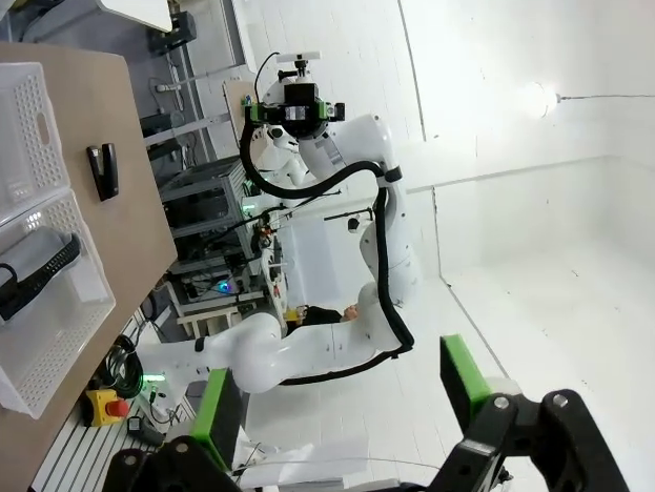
which farther point column 600, row 212 vs point column 492, row 22 = point column 600, row 212
direct distance point column 463, row 157–point column 571, row 98 (m) = 1.44
point column 135, row 130 z-depth (m) = 0.85
point column 135, row 130 → point column 171, row 175 length (m) = 2.28
